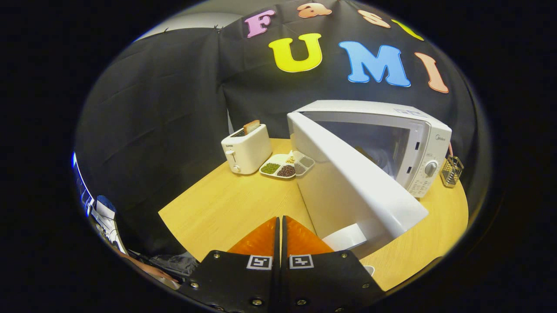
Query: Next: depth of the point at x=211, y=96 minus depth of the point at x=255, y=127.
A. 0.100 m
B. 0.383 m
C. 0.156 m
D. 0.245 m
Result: D.
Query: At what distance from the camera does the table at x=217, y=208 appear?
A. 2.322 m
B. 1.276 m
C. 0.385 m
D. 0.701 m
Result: C.
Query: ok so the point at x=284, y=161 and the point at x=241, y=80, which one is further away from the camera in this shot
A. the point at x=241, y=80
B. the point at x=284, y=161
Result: A.
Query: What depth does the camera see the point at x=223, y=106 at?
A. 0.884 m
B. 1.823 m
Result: A.
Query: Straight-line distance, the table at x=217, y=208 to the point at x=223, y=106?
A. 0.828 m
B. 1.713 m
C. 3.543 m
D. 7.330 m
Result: A.
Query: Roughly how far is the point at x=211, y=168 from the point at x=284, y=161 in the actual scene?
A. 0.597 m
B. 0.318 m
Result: A.
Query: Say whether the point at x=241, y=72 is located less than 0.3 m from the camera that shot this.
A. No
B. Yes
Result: A.
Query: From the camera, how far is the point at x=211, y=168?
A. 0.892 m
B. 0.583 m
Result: A.
